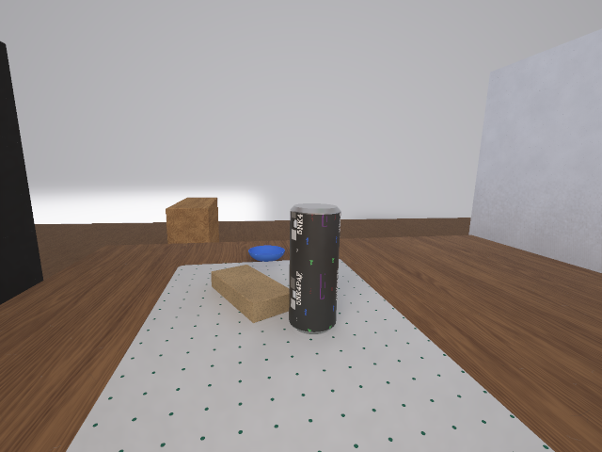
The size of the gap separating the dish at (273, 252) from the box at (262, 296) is 0.077 metres.
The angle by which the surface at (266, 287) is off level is 0 degrees.
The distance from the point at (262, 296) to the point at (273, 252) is 0.251 metres.
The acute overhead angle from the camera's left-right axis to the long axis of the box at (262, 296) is 53 degrees.
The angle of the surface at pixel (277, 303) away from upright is 0 degrees.
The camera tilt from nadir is 79 degrees.
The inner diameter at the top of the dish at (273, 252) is 0.068 metres.
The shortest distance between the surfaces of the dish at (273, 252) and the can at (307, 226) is 0.194 metres.
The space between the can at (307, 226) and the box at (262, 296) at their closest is 0.012 metres.
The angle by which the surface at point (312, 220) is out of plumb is 0 degrees.
